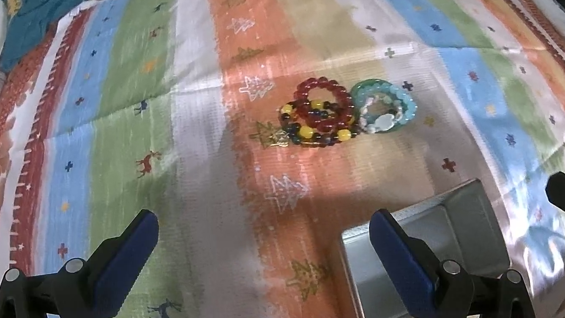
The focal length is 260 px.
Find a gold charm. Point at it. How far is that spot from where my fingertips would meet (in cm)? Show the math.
Where the fingertips would meet: at (263, 207), depth: about 13.1 cm
Gold charm: at (270, 135), depth: about 27.8 cm
Forward = object depth - fingertip depth = 27.8 - 13.1 = 14.7 cm
Right of the fingertips: about 0.7 cm
Down from the fingertips: about -4.0 cm
Distance = sqrt(forward^2 + right^2 + down^2) = sqrt(14.7^2 + 0.7^2 + (-4.0)^2) = 15.3 cm
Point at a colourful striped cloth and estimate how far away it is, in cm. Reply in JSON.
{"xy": [164, 87], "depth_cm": 32.1}
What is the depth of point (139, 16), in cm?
42.0
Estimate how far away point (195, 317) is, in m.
0.187
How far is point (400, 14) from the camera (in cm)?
36.9
